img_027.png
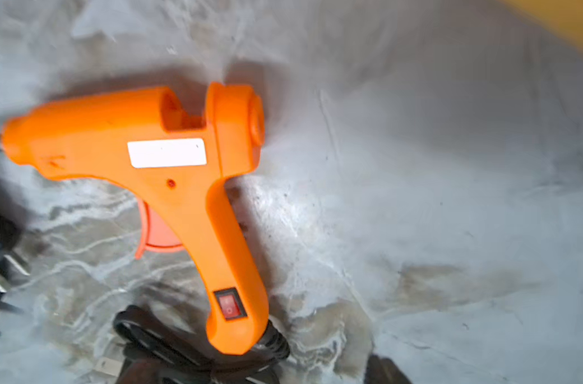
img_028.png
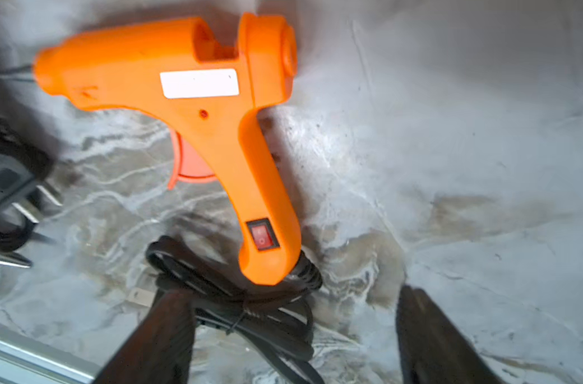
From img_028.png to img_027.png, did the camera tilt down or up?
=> up
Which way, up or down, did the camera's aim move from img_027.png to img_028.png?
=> down
